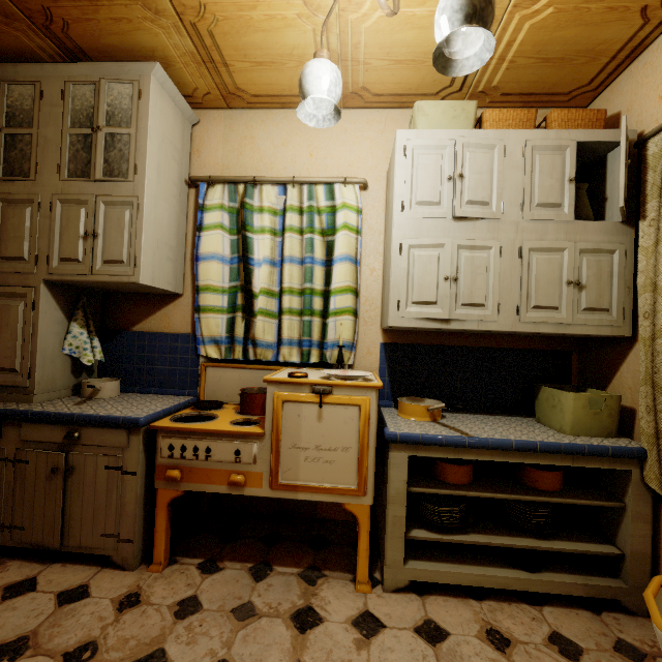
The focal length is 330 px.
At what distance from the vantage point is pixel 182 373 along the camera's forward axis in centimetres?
239

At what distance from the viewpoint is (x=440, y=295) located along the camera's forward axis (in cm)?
182

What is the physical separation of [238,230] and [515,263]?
1.81 m

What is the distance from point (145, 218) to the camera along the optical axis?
195 cm

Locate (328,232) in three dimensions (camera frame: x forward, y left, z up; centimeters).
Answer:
(228, 2, 68)

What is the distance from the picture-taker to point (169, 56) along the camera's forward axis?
199 centimetres

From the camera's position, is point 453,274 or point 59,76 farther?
point 59,76

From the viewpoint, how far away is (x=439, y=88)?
2152 millimetres

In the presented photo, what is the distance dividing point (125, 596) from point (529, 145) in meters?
3.10

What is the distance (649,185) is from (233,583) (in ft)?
9.43

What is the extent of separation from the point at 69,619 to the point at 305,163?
2.81 m

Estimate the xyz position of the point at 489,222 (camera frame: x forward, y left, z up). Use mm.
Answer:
(1830, -878, 598)

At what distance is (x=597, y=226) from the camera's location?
1792mm

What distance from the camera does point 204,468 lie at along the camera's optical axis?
1752mm

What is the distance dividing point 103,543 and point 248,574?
78cm

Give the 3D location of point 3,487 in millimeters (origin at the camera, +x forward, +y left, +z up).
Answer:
(1801, 1781, -853)

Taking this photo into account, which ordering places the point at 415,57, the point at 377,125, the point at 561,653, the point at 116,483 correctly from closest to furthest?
1. the point at 561,653
2. the point at 116,483
3. the point at 415,57
4. the point at 377,125

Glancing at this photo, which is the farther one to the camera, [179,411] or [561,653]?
[179,411]

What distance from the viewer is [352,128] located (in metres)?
2.37

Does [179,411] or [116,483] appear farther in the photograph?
[179,411]

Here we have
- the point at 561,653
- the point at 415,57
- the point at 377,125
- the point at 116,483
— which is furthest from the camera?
the point at 377,125

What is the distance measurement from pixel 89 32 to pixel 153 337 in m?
1.81

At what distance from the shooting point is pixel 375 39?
1822 mm
